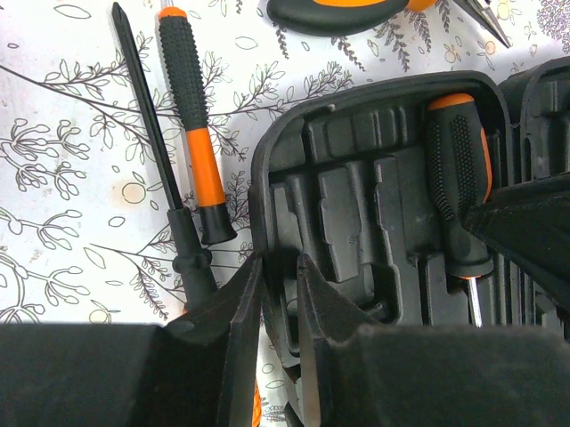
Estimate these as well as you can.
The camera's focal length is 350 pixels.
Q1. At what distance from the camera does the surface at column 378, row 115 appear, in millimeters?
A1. 169mm

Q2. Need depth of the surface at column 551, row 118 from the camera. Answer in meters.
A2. 0.221m

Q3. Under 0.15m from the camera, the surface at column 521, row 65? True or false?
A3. false

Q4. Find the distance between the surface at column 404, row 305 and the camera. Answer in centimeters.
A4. 17.5cm

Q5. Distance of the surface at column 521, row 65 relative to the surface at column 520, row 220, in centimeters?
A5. 13.5cm

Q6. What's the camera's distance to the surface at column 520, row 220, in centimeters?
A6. 14.8cm

